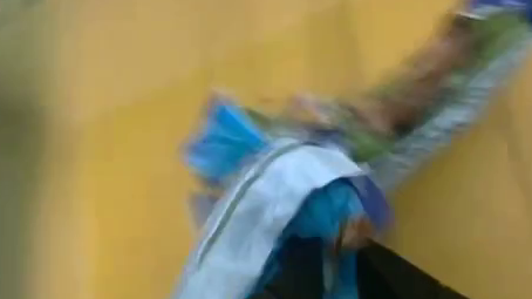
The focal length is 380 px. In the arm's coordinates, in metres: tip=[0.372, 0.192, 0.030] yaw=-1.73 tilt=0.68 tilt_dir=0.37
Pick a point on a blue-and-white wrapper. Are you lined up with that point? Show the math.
Blue-and-white wrapper: at (278, 209)
Going straight down, the gripper lands at: (339, 251)
Offset right in the picture ≈ -0.013 m
Offset up in the picture ≈ 0.010 m
Picture right, in the arm's axes = (cos(yaw), sin(yaw)) = (cos(-1.73), sin(-1.73)) = (-0.159, -0.987)
Picture up, in the arm's axes = (-sin(yaw), cos(yaw)) = (0.987, -0.159)
Move = offset right * picture right + offset up * picture up = -0.013 * (-0.159, -0.987) + 0.010 * (0.987, -0.159) = (0.012, 0.011) m
New position = tip + move = (0.372, 0.192) + (0.012, 0.011) = (0.384, 0.203) m
Length of the move = sqrt(0.012^2 + 0.011^2) = 0.016 m
Lined up (within 0.02 m)? 0.016 < 0.02, so yes
